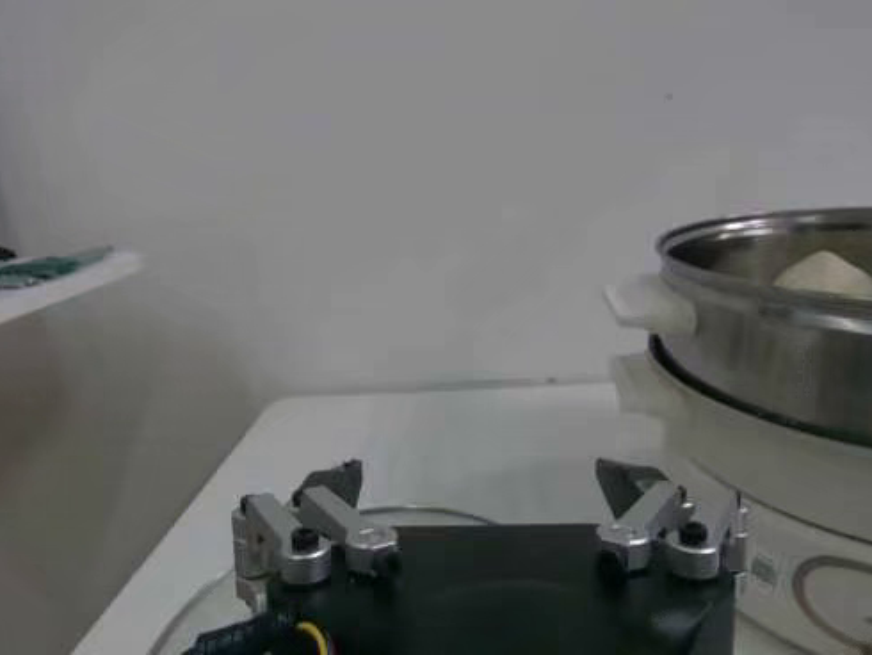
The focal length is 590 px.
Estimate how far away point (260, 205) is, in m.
0.686
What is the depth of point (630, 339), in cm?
70.3
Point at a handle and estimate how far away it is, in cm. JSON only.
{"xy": [648, 305], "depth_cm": 36.1}
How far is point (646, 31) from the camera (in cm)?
59.9
